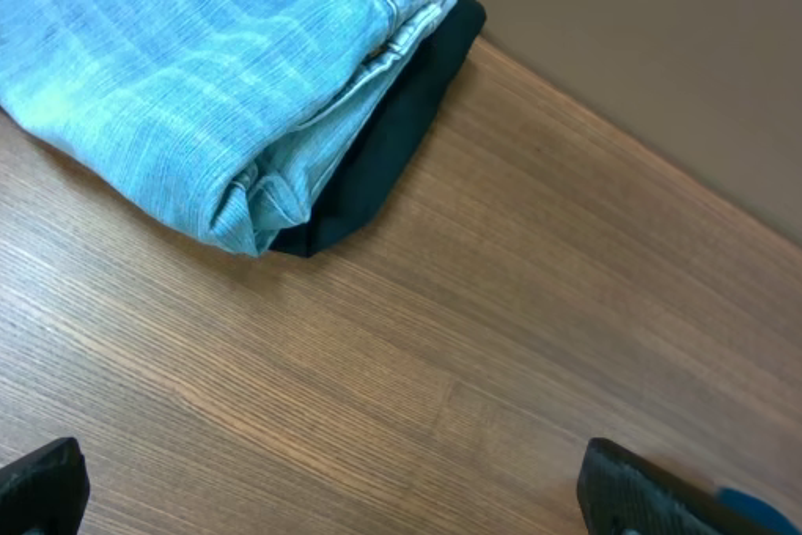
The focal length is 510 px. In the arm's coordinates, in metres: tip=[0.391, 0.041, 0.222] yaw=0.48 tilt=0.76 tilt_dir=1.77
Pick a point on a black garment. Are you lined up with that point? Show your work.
Black garment: pixel (387, 142)
Spot straight below the gripper: (237, 435)
Offset right in the image ≈ 0.085 m
Offset up in the image ≈ 0.191 m
Image right, in the arm's axes = (cos(yaw), sin(yaw)) = (cos(0.48), sin(0.48)) = (0.887, 0.462)
Image up, in the arm's axes = (-sin(yaw), cos(yaw)) = (-0.462, 0.887)
Move = offset right × image right + offset up × image up = 0.085 × (0.887, 0.462) + 0.191 × (-0.462, 0.887) = (-0.013, 0.209) m
Target = tip + move = (0.391, 0.041) + (-0.013, 0.209) = (0.378, 0.250) m
Length of the move = √((-0.013)² + 0.209²) = 0.209 m
Lined up (within 0.02 m)? 0.209 ≥ 0.02, so no
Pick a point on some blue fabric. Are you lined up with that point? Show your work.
Blue fabric: pixel (205, 96)
Spot straight below the gripper: (237, 435)
Offset right in the image ≈ -0.034 m
Offset up in the image ≈ 0.166 m
Image right, in the arm's axes = (cos(yaw), sin(yaw)) = (cos(0.48), sin(0.48)) = (0.887, 0.462)
Image up, in the arm's axes = (-sin(yaw), cos(yaw)) = (-0.462, 0.887)
Move = offset right × image right + offset up × image up = -0.034 × (0.887, 0.462) + 0.166 × (-0.462, 0.887) = (-0.107, 0.132) m
Target = tip + move = (0.391, 0.041) + (-0.107, 0.132) = (0.284, 0.173) m
Length of the move = √((-0.107)² + 0.132²) = 0.170 m
Lined up (within 0.02 m)? 0.170 ≥ 0.02, so no
